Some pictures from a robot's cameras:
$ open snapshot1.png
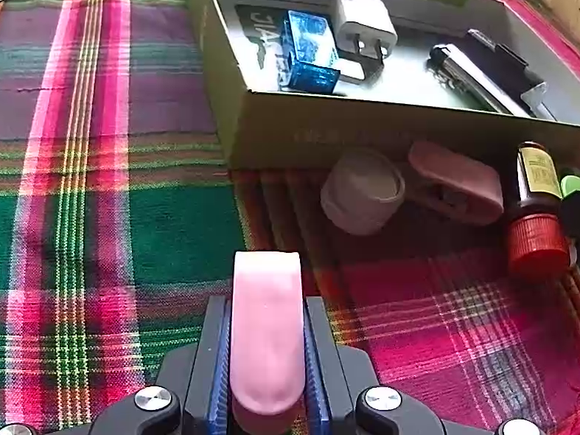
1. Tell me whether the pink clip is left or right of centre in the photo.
Right
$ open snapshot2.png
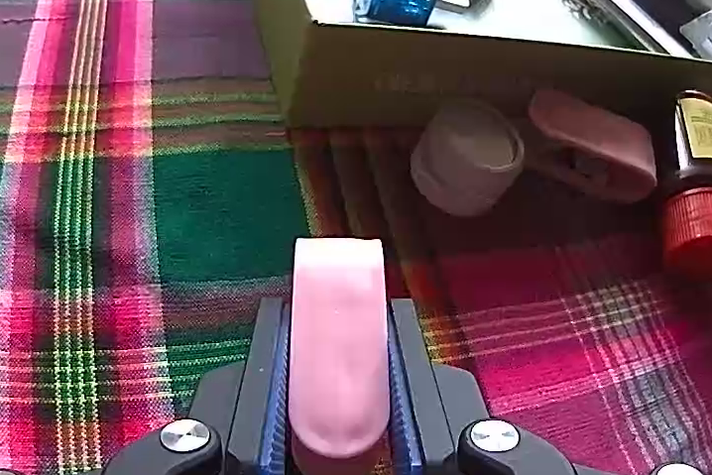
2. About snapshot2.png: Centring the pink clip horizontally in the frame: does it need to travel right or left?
Left
